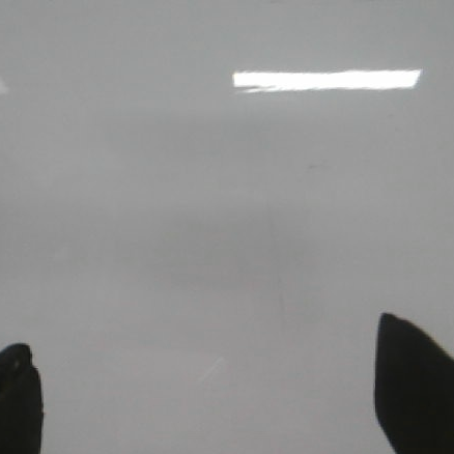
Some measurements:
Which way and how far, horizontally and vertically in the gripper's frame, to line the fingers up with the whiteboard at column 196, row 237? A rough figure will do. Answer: 0.01 meters left; 0.05 meters down
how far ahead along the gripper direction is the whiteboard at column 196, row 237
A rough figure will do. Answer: Around 0.22 meters
